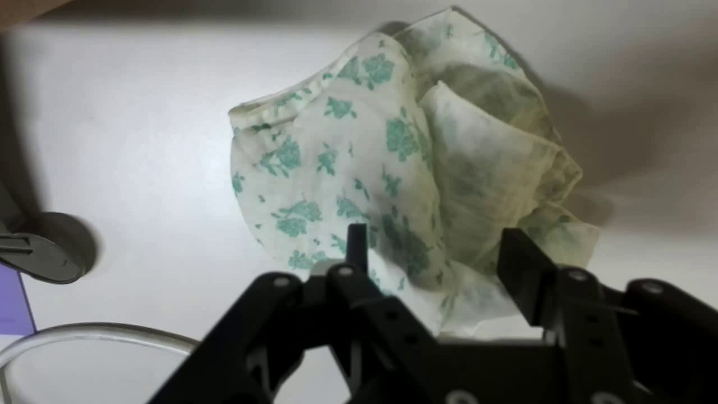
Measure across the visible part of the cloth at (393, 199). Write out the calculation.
Real size: about 14.9 cm
Endpoints: (278, 263), (548, 115)
Size in the image = sqrt((548 - 278)^2 + (263 - 115)^2) = 308 px
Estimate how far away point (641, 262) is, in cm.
23.4
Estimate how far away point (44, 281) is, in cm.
24.9
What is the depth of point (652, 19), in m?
0.191
